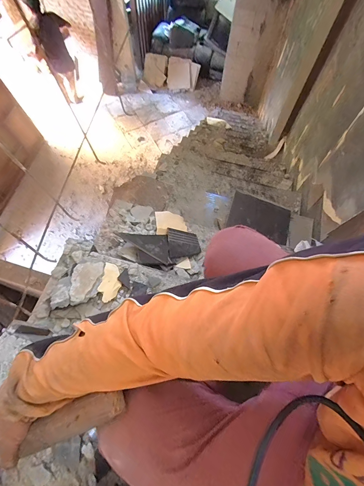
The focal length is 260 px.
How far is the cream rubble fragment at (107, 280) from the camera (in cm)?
76.5
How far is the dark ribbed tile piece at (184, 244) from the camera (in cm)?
99.2
